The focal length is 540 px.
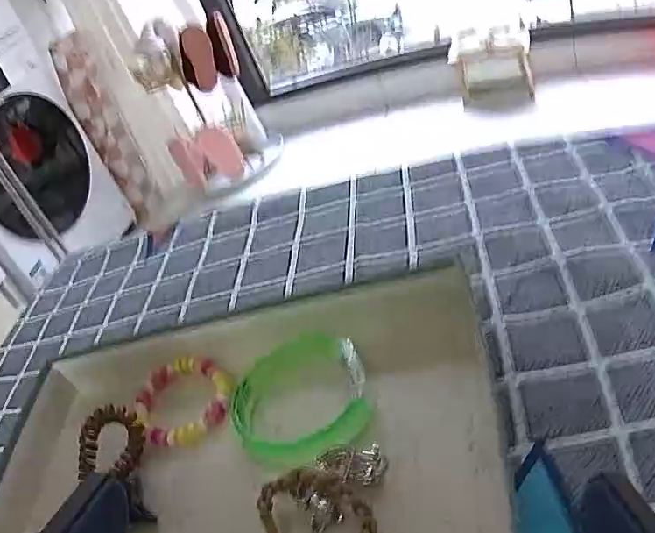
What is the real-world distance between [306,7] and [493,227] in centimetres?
182.4

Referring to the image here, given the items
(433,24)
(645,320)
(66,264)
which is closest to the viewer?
(645,320)

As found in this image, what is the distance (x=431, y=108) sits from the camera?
1.848 m

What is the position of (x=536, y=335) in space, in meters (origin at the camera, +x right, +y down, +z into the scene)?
(0.104, 0.033, 0.253)

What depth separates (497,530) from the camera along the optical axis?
18.4 centimetres

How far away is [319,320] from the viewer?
29.0cm

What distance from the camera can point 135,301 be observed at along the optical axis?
1.392 feet

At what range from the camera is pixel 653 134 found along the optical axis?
0.348 metres

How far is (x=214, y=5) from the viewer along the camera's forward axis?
6.085 ft

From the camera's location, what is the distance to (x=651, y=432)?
0.622 feet

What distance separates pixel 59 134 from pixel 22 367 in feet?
4.870

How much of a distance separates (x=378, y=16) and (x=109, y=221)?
122.8cm

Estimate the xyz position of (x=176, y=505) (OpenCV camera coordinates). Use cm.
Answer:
(-7.8, 11.8, 24.5)

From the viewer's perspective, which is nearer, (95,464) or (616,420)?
(616,420)

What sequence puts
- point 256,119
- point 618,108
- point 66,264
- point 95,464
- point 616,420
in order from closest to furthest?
point 616,420 < point 95,464 < point 66,264 < point 618,108 < point 256,119

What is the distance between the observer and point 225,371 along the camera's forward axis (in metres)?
0.306

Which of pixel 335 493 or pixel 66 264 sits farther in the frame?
pixel 66 264

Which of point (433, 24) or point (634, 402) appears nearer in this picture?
point (634, 402)

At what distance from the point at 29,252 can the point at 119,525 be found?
5.310 feet

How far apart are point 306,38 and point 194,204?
0.764 m

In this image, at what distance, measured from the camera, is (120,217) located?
1.883 m

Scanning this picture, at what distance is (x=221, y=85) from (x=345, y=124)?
0.487 metres

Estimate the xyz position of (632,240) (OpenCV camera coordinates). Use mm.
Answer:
(176, -19, 276)
